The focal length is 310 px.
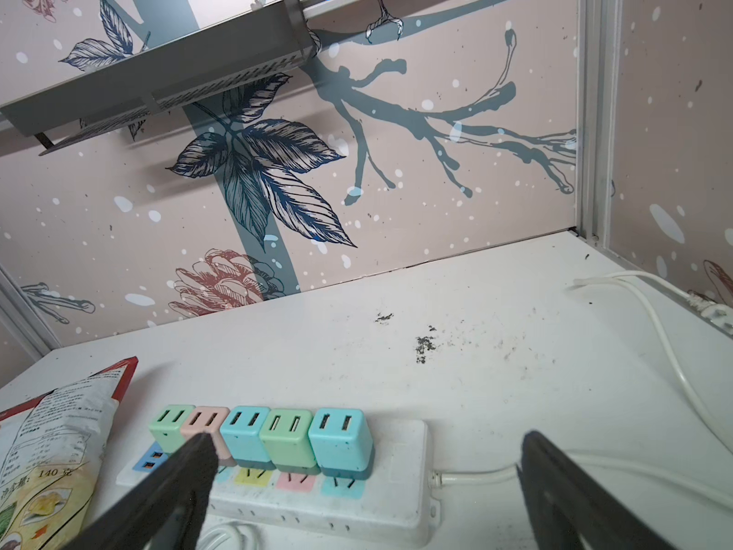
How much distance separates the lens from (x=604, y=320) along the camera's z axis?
1.138 ft

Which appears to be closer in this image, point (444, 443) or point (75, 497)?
point (444, 443)

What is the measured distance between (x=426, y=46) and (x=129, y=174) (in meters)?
0.580

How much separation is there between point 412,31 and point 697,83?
14.04 inches

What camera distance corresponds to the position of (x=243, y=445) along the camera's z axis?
25.6cm

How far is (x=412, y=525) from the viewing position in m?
0.206

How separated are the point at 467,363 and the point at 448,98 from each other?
402 mm

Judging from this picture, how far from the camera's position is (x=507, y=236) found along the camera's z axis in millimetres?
596

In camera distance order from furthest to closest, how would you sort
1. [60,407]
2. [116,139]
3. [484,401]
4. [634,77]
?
[116,139] > [634,77] > [60,407] > [484,401]

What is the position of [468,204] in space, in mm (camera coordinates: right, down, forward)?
(193, -124, 578)

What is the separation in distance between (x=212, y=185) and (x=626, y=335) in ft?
2.189

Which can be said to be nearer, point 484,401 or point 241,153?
point 484,401

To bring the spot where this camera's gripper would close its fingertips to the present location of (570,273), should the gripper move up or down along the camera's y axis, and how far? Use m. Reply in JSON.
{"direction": "up", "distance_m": 0.051}

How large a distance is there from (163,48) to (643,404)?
58.7 cm

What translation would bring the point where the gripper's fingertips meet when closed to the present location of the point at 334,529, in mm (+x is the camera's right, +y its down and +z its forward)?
(-23, 128, 137)

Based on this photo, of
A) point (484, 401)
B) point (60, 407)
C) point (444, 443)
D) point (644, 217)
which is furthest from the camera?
point (644, 217)

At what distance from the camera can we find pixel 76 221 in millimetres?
631

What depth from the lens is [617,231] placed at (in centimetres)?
51.4

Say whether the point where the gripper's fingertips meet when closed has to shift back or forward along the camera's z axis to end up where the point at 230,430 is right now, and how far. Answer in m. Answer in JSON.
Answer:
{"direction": "forward", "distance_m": 0.159}

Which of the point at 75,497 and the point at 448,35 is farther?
the point at 448,35

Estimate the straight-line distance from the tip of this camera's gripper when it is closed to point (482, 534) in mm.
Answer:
186

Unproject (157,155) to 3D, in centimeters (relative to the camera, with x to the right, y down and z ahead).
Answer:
(-39.0, -20.9, 57.5)

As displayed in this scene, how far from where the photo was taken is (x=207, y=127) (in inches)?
21.71

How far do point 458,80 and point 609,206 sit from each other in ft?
1.059

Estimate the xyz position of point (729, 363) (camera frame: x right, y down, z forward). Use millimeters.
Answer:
(316, 72, 267)

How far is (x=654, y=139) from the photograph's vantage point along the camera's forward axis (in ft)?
1.297

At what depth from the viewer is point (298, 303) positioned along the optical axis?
1.910 ft
